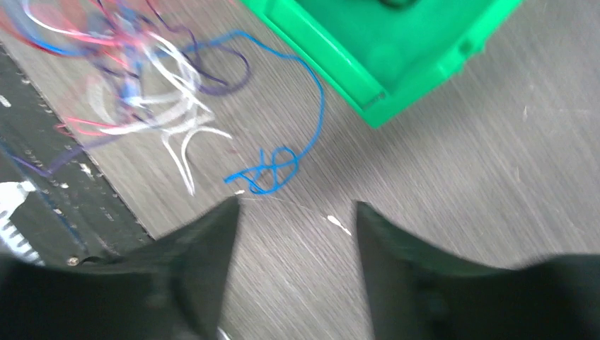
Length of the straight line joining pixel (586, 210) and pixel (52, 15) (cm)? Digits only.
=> 45.9
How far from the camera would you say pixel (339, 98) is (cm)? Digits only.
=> 24.1
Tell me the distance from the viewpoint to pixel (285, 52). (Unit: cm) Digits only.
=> 23.8
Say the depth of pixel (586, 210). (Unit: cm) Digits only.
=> 23.9
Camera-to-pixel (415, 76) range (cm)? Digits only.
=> 17.2
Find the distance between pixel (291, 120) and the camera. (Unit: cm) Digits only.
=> 24.8
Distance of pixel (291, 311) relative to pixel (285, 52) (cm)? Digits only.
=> 22.6
